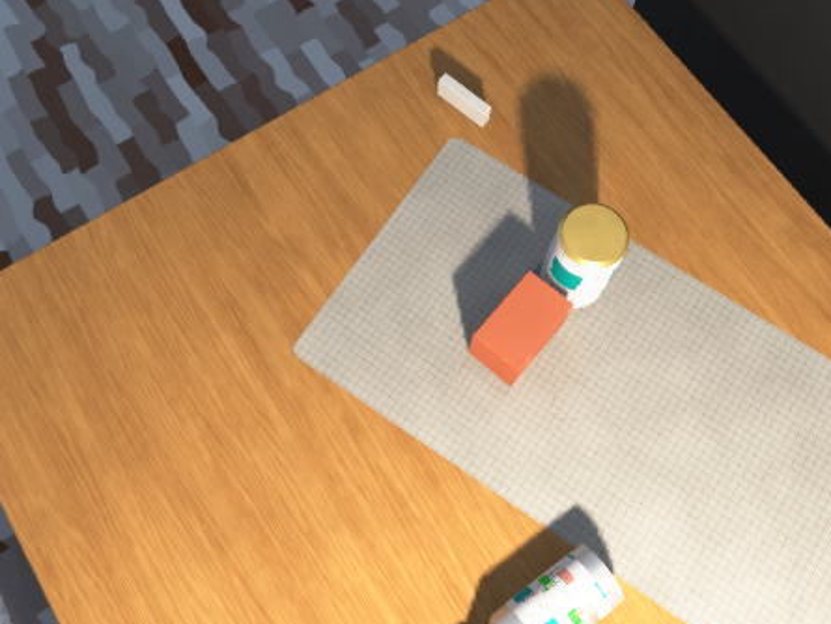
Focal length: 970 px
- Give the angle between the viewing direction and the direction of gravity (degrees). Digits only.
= 19
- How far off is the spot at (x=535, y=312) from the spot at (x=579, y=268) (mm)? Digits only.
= 66
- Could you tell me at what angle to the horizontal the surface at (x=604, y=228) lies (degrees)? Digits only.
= 0
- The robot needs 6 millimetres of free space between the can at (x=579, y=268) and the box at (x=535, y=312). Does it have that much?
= yes
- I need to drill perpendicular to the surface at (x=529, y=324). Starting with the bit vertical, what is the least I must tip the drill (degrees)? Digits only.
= 0
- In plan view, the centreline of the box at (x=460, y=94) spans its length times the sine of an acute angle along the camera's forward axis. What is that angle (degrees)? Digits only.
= 41
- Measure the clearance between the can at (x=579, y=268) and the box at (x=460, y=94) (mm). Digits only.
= 165
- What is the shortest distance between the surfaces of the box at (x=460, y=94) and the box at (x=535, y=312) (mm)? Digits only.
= 194
